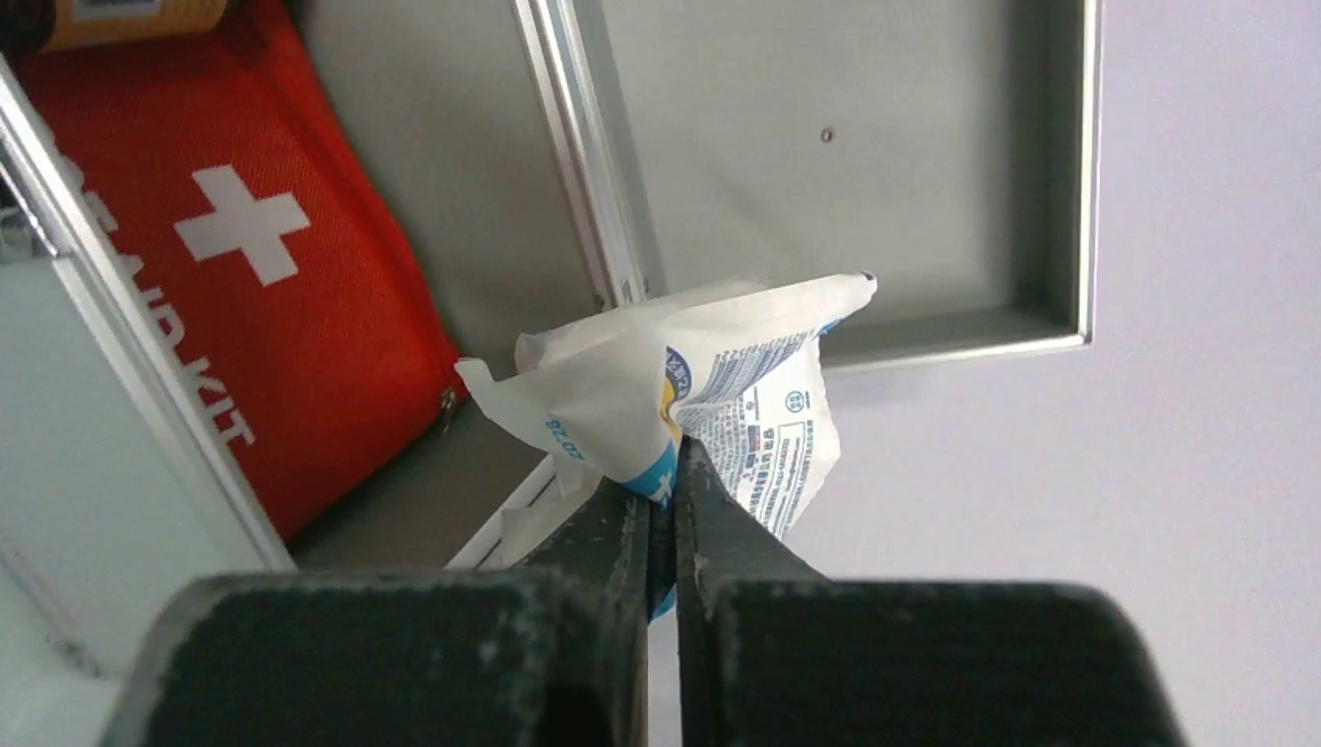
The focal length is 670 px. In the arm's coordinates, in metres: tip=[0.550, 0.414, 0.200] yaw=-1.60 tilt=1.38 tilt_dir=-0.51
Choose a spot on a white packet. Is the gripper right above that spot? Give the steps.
White packet: at (695, 364)
Going straight down, the gripper lands at: (273, 460)
Offset right in the picture: about -0.027 m (measured in the arm's xy plane; from this camera angle, the point appears right of the landing spot)
Offset up in the picture: about 0.014 m
Picture right, in the arm's axes = (cos(yaw), sin(yaw)) = (cos(-1.60), sin(-1.60)) = (-0.029, -1.000)
Picture up, in the arm's axes = (-sin(yaw), cos(yaw)) = (1.000, -0.029)
Move = offset right * picture right + offset up * picture up = -0.027 * (-0.029, -1.000) + 0.014 * (1.000, -0.029) = (0.015, 0.027) m
Target = tip + move = (0.550, 0.414) + (0.015, 0.027) = (0.565, 0.441) m
Distance to move = sqrt(0.015^2 + 0.027^2) = 0.031 m
Lined up (within 0.02 m)? 0.031 >= 0.02, so no
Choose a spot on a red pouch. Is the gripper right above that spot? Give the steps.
Red pouch: at (240, 210)
Going straight down, the gripper lands at: (273, 460)
Offset right in the picture: about -0.016 m
Offset up in the picture: about 0.073 m
Picture right, in the arm's axes = (cos(yaw), sin(yaw)) = (cos(-1.60), sin(-1.60)) = (-0.029, -1.000)
Picture up, in the arm's axes = (-sin(yaw), cos(yaw)) = (1.000, -0.029)
Move = offset right * picture right + offset up * picture up = -0.016 * (-0.029, -1.000) + 0.073 * (1.000, -0.029) = (0.073, 0.014) m
Target = tip + move = (0.550, 0.414) + (0.073, 0.014) = (0.623, 0.428) m
Distance to move = sqrt(0.073^2 + 0.014^2) = 0.074 m
Lined up (within 0.02 m)? 0.074 >= 0.02, so no
